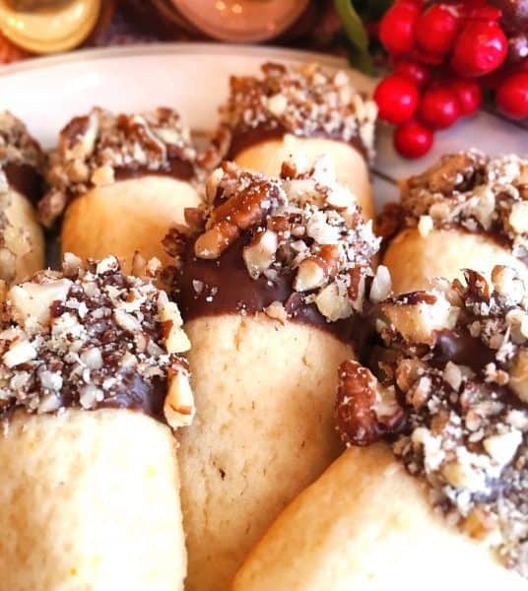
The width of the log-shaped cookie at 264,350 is 2 centimeters.
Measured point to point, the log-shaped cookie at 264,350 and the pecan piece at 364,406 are 2 centimeters apart.
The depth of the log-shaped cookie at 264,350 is 19 centimeters.
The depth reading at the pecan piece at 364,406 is 17 centimeters.
